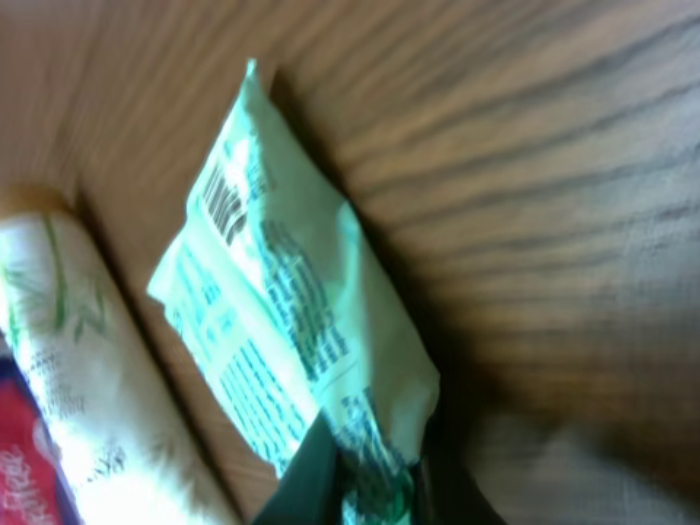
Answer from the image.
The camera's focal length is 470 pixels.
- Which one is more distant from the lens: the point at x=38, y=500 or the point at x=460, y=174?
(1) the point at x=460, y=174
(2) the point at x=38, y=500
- 2
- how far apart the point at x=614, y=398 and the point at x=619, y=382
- 0.3 centimeters
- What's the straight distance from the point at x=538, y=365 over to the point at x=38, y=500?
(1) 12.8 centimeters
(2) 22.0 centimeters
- 2
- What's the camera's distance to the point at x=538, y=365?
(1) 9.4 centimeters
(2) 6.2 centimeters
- 1
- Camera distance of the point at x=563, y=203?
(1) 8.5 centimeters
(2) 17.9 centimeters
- 1
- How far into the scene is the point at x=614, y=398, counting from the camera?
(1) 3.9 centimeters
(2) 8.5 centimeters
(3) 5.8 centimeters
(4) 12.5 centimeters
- 2
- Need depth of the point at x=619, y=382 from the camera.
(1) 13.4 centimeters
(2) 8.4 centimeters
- 2
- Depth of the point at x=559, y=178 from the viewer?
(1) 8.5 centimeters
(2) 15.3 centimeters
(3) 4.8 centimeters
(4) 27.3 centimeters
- 1
